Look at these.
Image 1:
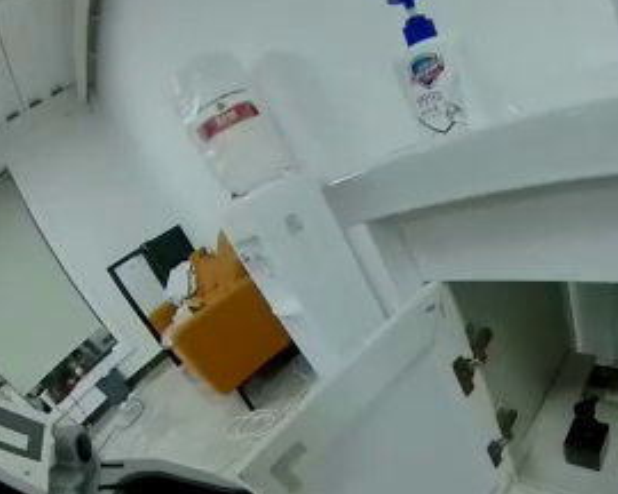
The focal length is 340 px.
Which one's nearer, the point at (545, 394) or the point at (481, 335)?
The point at (481, 335).
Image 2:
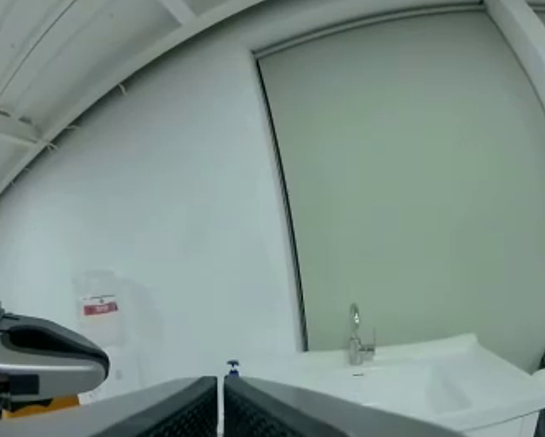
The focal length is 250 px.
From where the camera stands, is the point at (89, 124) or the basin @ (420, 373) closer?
The basin @ (420, 373).
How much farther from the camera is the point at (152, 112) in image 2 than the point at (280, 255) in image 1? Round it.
0.31 meters.
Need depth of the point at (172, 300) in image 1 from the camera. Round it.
3.08 meters.
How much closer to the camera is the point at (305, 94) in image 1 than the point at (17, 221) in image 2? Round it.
0.86 meters.
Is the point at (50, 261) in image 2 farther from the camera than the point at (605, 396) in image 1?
Yep.
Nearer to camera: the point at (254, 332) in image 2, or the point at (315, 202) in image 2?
The point at (254, 332) in image 2.
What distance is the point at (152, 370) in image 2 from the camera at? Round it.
1.19 meters.
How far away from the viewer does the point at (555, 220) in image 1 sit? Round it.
0.22 meters.
